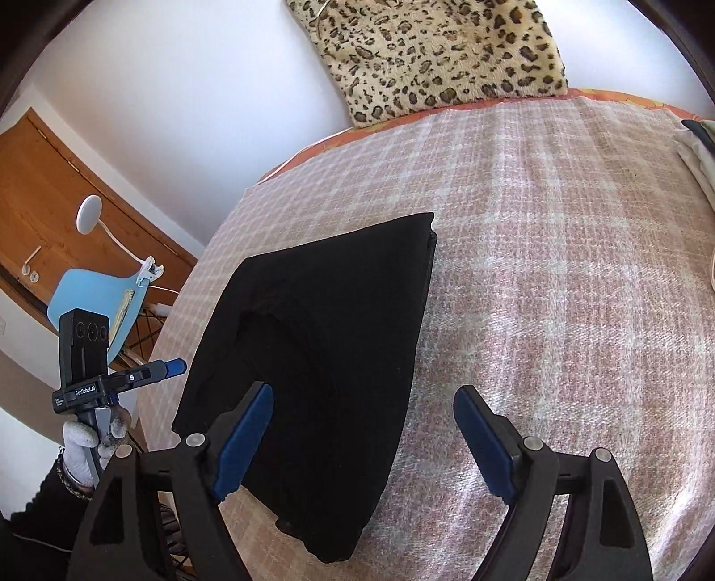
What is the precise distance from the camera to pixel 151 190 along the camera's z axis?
113.1 cm

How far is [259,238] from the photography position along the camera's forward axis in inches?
14.30

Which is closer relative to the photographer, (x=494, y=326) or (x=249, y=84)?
(x=494, y=326)

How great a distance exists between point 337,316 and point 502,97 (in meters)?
0.359

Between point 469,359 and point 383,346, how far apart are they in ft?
0.148

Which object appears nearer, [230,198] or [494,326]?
[494,326]

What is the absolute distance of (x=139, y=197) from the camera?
1183 mm

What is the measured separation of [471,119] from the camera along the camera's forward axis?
24.7 cm

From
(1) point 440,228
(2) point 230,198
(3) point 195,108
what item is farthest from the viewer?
(2) point 230,198

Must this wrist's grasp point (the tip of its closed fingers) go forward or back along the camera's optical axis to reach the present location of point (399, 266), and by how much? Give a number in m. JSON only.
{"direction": "forward", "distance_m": 0.024}

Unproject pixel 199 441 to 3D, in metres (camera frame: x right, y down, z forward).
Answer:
(-0.050, 0.040, 0.067)

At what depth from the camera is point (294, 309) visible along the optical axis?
180mm

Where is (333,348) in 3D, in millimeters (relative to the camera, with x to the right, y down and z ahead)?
(-15, 22, 153)

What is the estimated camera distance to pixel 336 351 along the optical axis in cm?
15.2

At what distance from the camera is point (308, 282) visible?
0.621 feet

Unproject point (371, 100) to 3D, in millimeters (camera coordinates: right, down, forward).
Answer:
(18, -341, 353)

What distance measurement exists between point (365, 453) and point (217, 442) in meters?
0.074

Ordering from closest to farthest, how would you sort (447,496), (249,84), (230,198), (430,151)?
(447,496)
(430,151)
(249,84)
(230,198)

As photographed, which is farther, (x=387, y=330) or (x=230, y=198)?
(x=230, y=198)

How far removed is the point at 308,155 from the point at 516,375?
53.5cm

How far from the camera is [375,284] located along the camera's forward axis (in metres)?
0.156

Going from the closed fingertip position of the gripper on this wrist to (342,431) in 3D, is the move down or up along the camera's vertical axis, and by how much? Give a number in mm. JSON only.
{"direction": "down", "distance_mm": 26}

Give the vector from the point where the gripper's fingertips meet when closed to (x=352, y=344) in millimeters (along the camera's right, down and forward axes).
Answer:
(-5, -18, 19)

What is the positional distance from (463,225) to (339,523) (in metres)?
0.196

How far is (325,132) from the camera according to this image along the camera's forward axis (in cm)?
55.9

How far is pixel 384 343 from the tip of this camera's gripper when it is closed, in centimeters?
2.5

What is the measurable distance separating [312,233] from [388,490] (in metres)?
0.245
